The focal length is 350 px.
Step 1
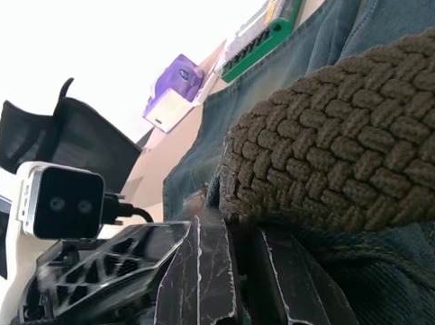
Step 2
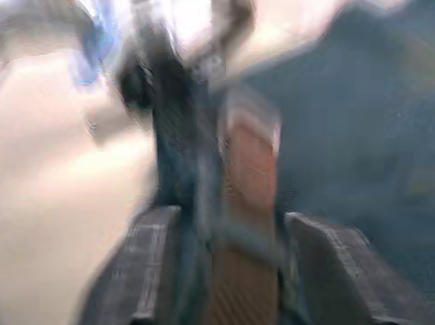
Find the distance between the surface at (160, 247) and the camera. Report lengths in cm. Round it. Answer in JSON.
{"result_cm": 7}
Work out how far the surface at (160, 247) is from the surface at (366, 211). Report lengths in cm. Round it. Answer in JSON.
{"result_cm": 19}
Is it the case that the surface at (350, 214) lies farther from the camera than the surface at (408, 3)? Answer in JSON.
{"result": false}
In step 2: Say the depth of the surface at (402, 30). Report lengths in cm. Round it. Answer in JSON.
{"result_cm": 38}
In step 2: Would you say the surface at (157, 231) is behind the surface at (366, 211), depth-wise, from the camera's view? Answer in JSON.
{"result": false}
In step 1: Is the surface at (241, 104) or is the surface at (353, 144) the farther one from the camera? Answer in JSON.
{"result": "surface at (241, 104)"}
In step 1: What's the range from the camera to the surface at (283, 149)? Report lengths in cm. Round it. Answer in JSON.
{"result_cm": 8}
